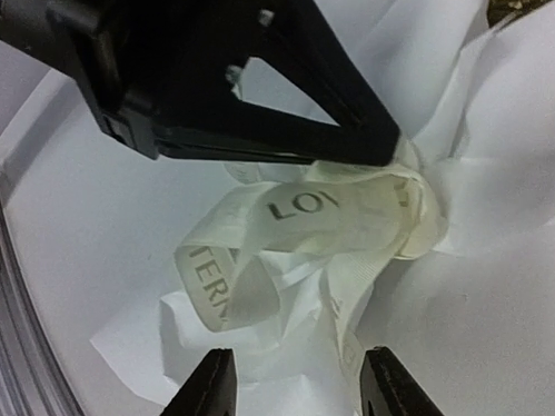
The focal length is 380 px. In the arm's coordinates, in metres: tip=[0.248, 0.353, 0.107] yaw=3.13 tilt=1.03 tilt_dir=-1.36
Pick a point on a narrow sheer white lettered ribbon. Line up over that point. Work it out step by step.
Narrow sheer white lettered ribbon: at (357, 217)
Spot straight below the gripper: (359, 367)
Offset right in the picture ≈ 0.013 m
Offset up in the picture ≈ 0.048 m
Picture right, in the arm's axes = (cos(yaw), sin(yaw)) = (cos(3.13), sin(3.13)) = (-1.000, 0.012)
Picture up, in the arm's axes = (-sin(yaw), cos(yaw)) = (-0.012, -1.000)
Move = offset right × picture right + offset up × picture up = 0.013 × (-1.000, 0.012) + 0.048 × (-0.012, -1.000) = (-0.014, -0.048) m
Target = tip + move = (0.248, 0.353) + (-0.014, -0.048) = (0.234, 0.305) m
Length of the move = √((-0.014)² + (-0.048)²) = 0.050 m
Lined up before the move (within 0.02 m)? 0.050 ≥ 0.02, so no
